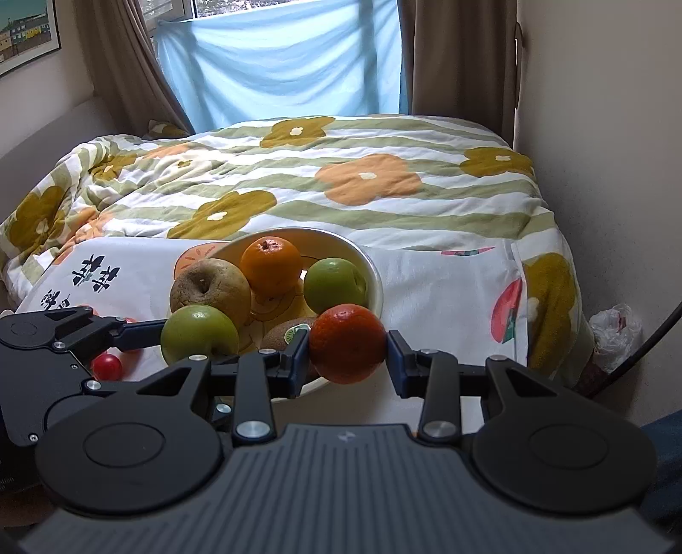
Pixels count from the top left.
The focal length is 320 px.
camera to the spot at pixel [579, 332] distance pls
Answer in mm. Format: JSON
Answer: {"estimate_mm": 482}
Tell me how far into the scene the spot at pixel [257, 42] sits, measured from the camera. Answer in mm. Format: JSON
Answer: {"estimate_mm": 1242}
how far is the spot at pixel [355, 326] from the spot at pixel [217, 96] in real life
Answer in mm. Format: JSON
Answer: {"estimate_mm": 1755}
